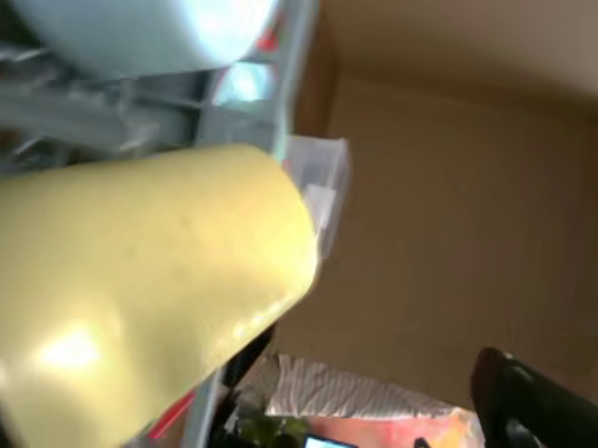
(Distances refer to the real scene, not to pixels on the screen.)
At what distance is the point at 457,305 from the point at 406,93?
0.560 metres

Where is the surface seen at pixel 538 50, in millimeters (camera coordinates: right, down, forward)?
(425, -308, 731)

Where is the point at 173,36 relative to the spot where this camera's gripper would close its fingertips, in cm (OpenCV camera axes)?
(-3.2, -9.1, 2.5)

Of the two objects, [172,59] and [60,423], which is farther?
[172,59]

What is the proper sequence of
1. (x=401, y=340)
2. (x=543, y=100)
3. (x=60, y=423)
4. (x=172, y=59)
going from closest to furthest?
(x=60, y=423) → (x=172, y=59) → (x=543, y=100) → (x=401, y=340)

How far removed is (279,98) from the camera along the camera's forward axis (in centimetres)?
20.2

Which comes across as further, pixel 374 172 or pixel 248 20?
pixel 374 172

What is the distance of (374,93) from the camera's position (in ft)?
3.489

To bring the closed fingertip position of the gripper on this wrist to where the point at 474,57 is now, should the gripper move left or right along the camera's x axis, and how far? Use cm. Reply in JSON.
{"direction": "right", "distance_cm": 34.8}

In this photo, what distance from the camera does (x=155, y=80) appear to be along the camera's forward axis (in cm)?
20.9

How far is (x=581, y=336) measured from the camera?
101.3cm

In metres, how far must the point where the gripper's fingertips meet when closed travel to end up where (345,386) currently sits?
1.168

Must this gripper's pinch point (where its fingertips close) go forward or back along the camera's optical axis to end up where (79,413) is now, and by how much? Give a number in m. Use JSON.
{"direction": "back", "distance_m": 0.026}

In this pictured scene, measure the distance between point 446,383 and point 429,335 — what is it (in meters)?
0.137

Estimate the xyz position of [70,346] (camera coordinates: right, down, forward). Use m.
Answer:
(-0.040, 0.022, 0.069)

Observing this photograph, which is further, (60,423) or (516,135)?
(516,135)

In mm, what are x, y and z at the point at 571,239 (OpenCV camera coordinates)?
(660, 38, 1004)

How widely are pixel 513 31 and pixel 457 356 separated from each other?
2.522 ft

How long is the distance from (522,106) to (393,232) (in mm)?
434

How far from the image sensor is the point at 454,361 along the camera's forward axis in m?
1.068

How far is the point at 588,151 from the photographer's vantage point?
3.238 feet

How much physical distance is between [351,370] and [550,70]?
0.843 m

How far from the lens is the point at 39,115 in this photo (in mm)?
99

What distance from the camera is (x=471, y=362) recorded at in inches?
41.76

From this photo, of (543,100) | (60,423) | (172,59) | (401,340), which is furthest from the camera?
(401,340)

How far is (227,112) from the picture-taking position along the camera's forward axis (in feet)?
0.664

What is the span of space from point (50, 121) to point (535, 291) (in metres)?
1.146
